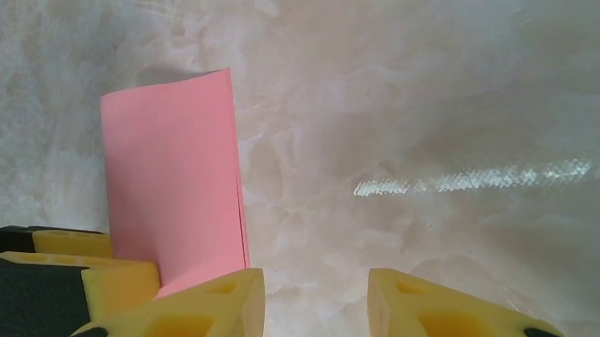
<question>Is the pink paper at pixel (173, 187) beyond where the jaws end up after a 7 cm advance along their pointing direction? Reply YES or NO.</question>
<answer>YES</answer>
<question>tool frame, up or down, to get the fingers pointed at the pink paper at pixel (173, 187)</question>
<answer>Down</answer>
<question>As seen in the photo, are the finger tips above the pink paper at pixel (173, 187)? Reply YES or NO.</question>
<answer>NO</answer>
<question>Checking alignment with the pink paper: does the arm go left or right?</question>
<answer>Left</answer>
